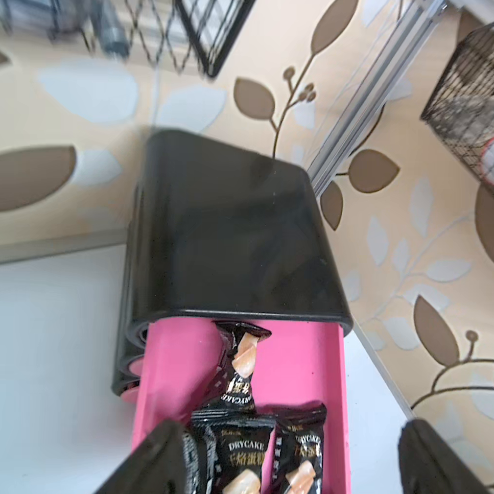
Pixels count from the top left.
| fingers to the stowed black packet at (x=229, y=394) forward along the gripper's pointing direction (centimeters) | 11.2 |
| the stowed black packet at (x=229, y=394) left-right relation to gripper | left |
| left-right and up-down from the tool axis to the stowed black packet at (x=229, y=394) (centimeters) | 4.9 left and 11.5 down |
